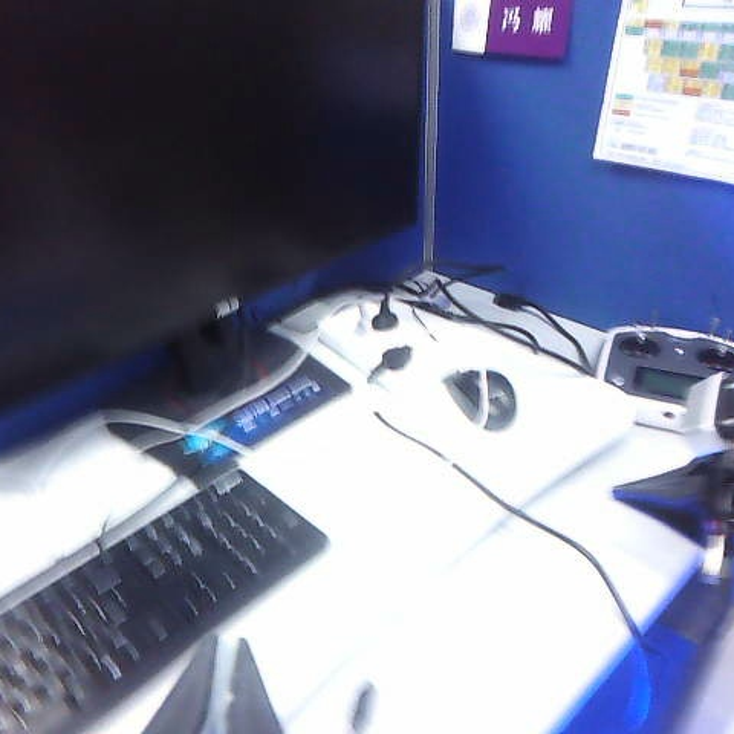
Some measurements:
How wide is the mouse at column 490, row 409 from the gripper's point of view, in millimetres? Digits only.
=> 61
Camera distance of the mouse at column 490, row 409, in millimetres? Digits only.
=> 752
